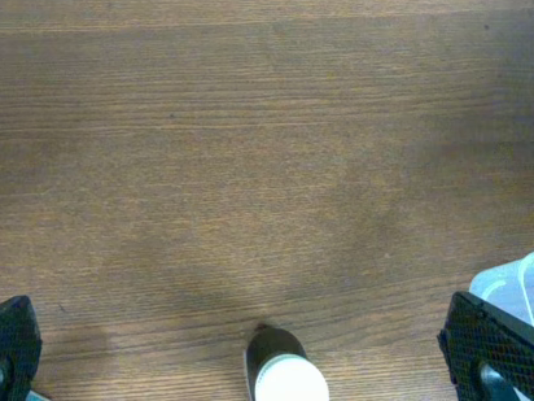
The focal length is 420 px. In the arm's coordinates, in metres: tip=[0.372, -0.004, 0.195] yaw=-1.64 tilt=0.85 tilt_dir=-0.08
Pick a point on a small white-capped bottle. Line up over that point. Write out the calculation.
Small white-capped bottle: at (285, 379)
Where the gripper would land: (239, 334)
Error right in the picture ≈ 0.019 m
Error up in the picture ≈ -0.020 m
Picture right, in the arm's axes = (cos(yaw), sin(yaw)) = (cos(-1.64), sin(-1.64)) = (-0.069, -0.998)
Picture up, in the arm's axes = (-sin(yaw), cos(yaw)) = (0.998, -0.069)
Move = error right × picture right + error up × picture up = 0.019 × (-0.069, -0.998) + (-0.020) × (0.998, -0.069) = (-0.021, -0.018) m
Target = tip + move = (0.372, -0.004) + (-0.021, -0.018) = (0.351, -0.022) m
Distance to move = √((-0.021)² + (-0.018)²) = 0.028 m
Already lined up (within 0.02 m)? 0.028 ≥ 0.02, so no
